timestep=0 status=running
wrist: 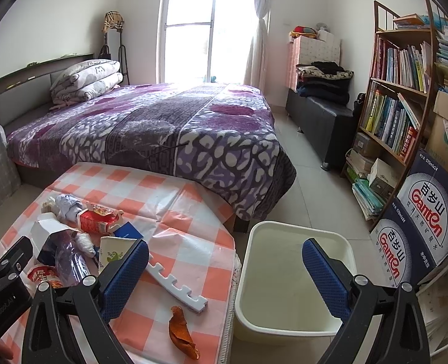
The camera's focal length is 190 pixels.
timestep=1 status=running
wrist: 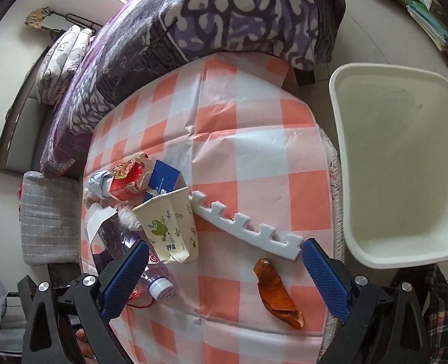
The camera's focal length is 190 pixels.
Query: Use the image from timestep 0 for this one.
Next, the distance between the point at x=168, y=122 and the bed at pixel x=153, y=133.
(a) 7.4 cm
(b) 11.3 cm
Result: (a)
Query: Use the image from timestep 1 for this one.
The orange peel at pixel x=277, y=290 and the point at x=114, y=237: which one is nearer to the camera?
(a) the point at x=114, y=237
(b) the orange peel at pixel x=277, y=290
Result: (b)
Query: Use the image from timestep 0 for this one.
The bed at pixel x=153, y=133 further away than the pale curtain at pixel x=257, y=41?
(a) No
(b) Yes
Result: (a)
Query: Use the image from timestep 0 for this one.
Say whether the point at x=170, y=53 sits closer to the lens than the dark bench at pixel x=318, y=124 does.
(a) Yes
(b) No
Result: (b)
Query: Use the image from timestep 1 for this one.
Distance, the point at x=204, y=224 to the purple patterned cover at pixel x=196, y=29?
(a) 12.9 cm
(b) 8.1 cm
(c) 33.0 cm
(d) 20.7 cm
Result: (c)
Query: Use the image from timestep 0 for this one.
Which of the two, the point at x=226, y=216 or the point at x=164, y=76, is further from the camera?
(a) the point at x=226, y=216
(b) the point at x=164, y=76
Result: (b)
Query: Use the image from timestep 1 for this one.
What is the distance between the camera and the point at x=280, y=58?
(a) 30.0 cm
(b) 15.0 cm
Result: (a)
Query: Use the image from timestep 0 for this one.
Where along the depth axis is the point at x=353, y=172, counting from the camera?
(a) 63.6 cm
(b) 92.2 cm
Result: (b)
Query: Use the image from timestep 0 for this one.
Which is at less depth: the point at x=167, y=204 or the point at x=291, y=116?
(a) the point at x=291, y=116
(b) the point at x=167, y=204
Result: (b)
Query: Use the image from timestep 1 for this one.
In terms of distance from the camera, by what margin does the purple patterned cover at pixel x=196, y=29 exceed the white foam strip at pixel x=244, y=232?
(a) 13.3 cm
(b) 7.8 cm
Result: (b)
